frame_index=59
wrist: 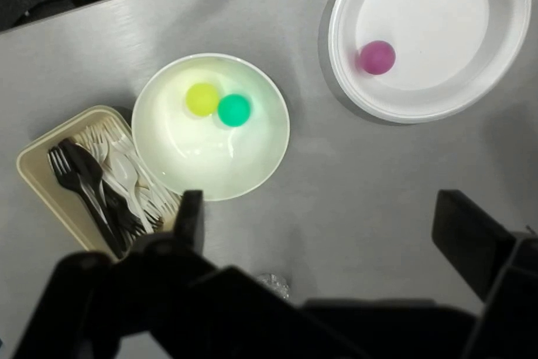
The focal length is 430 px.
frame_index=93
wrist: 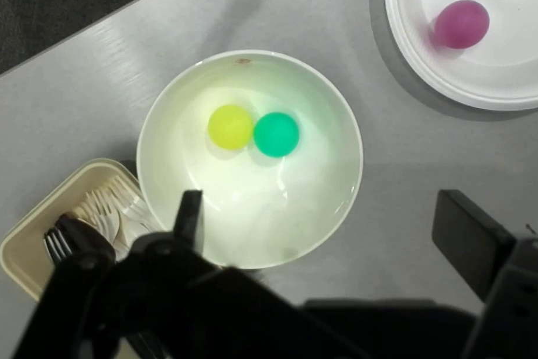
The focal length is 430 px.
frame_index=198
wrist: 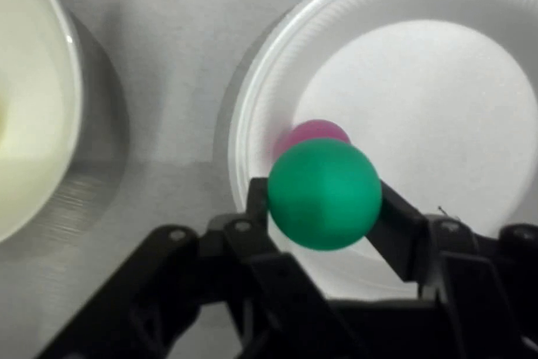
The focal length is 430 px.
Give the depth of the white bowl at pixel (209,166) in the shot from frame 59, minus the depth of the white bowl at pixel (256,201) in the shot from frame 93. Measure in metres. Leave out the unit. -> 0.148
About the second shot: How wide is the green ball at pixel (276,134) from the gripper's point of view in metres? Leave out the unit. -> 0.039
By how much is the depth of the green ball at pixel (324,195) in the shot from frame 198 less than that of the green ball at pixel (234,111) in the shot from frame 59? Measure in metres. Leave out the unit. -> 0.358
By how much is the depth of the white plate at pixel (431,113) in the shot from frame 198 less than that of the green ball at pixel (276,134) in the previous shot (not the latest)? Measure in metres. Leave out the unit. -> 0.095
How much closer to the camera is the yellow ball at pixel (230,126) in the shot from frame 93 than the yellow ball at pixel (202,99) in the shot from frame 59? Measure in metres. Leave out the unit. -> 0.137
